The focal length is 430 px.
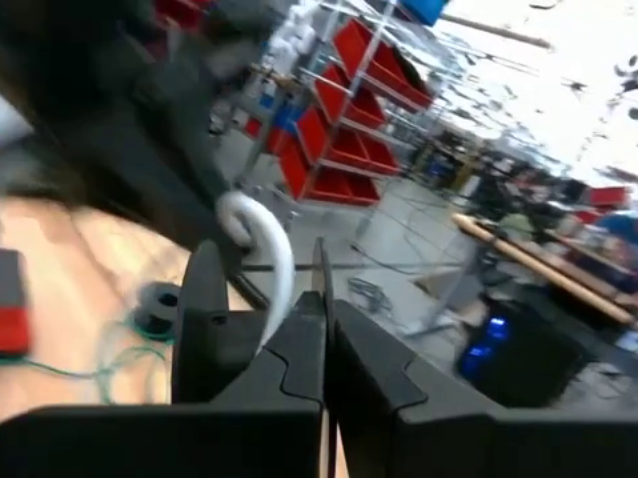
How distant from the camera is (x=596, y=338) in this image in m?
2.170

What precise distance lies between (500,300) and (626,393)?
69.6cm

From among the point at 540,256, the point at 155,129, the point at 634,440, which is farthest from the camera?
the point at 540,256

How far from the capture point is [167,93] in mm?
163

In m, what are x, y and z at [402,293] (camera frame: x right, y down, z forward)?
(0.605, 0.401, 3.208)

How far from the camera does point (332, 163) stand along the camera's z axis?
10.772 feet

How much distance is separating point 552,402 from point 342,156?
2058 mm

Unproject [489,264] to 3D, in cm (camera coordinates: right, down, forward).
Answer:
(97.3, 14.7, 255.2)

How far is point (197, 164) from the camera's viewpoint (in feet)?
0.560

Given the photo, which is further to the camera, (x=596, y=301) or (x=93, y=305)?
(x=596, y=301)

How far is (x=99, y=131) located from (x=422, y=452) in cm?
14.4

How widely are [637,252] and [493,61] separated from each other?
346.7 cm

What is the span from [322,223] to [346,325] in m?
3.775

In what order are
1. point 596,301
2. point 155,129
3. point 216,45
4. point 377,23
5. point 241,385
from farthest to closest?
1. point 377,23
2. point 596,301
3. point 216,45
4. point 155,129
5. point 241,385

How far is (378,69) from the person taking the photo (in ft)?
10.035

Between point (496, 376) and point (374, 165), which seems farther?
point (374, 165)

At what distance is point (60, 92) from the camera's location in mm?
148

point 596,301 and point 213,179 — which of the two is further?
point 596,301

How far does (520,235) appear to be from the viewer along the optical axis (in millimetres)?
2332

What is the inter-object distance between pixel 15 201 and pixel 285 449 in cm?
68.8

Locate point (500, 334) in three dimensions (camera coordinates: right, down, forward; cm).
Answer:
(96.1, 51.4, 237.0)

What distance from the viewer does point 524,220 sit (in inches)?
93.23

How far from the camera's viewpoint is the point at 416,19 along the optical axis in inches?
119.43
